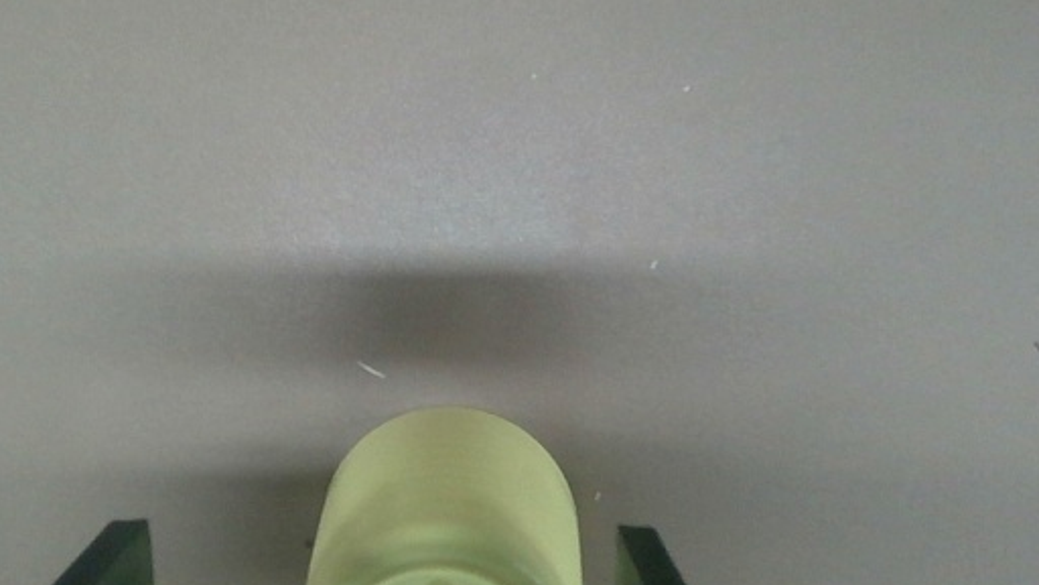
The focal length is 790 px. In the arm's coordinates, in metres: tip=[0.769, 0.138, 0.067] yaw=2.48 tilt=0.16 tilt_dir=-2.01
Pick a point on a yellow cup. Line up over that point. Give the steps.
Yellow cup: at (445, 581)
Where the gripper would land: (391, 545)
Error right in the image ~ 0.012 m
Error up in the image ~ 0.001 m
Image right, in the arm's axes = (cos(yaw), sin(yaw)) = (cos(2.48), sin(2.48)) = (-0.789, 0.614)
Image up, in the arm's axes = (-sin(yaw), cos(yaw)) = (-0.614, -0.789)
Move = error right * image right + error up * image up = 0.012 * (-0.789, 0.614) + 0.001 * (-0.614, -0.789) = (-0.010, 0.007) m
Target = tip + move = (0.769, 0.138) + (-0.010, 0.007) = (0.759, 0.145) m
Length of the move = sqrt((-0.010)**2 + 0.007**2) = 0.012 m
Lined up before the move (within 0.02 m)? 0.012 < 0.02, so yes
